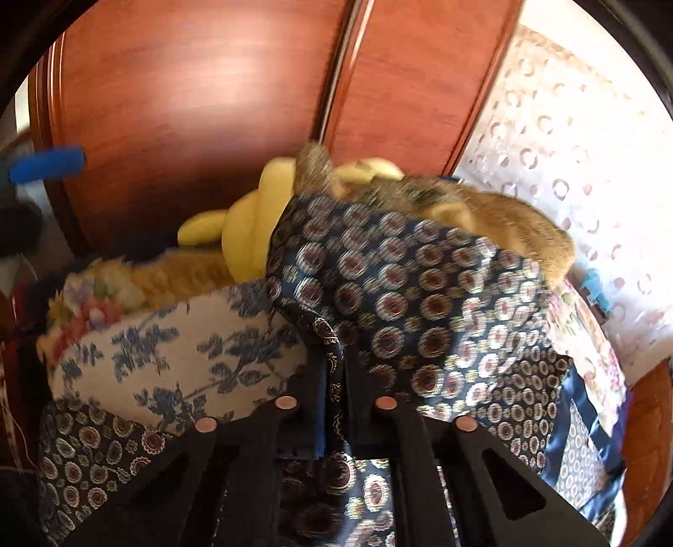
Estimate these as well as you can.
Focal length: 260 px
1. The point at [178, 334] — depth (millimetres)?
180 mm
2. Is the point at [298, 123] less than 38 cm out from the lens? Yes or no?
no
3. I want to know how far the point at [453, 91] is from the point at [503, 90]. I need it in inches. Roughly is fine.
48 in
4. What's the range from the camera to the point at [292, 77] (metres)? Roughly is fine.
0.46 m
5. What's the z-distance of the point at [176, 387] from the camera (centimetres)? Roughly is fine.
15 cm
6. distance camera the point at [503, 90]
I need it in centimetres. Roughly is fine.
121 cm
